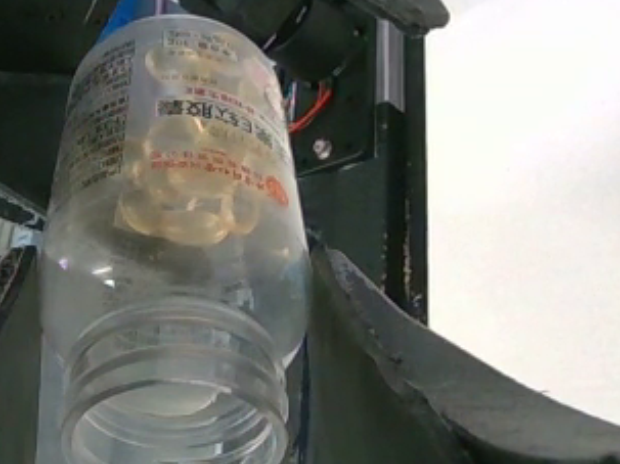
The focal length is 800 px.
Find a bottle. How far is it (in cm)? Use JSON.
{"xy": [174, 258], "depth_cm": 12.5}
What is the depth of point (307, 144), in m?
0.595
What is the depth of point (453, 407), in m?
0.074
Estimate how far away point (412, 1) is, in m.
0.142
